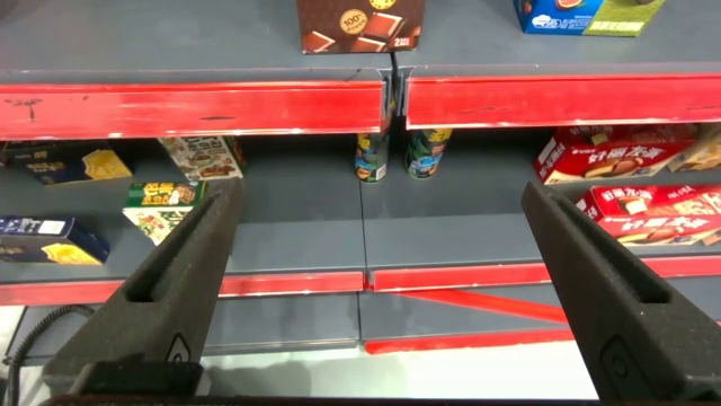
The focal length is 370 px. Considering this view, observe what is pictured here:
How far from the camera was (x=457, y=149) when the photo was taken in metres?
0.72

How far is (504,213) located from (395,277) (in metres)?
0.23

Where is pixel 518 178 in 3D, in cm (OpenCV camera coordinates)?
(29.7, -4.0, 68.7)

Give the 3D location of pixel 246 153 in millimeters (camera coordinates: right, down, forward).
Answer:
(-218, -89, 707)

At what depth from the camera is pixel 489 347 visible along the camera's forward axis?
930 millimetres

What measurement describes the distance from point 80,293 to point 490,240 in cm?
69.7

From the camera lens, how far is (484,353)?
36.39 inches

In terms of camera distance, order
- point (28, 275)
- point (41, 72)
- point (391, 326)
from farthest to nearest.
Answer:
1. point (391, 326)
2. point (28, 275)
3. point (41, 72)

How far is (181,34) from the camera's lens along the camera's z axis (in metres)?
0.29

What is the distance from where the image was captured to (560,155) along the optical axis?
586 millimetres

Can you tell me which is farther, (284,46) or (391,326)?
(391,326)

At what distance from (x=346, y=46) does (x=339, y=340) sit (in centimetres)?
76.3

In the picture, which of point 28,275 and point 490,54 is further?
point 28,275

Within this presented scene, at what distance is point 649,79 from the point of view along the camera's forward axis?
0.927 ft

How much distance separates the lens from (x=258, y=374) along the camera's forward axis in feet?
2.97

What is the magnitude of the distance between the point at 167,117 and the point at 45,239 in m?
0.41

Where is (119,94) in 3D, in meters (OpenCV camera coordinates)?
(-0.180, -0.079, 0.274)

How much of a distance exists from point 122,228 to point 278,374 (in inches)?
20.16

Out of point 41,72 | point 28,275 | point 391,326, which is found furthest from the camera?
point 391,326

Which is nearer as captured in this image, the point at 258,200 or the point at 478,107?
the point at 478,107

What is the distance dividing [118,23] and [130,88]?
7.2cm

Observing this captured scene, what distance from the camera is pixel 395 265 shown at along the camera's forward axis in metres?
0.60

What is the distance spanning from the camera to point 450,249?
0.61 m
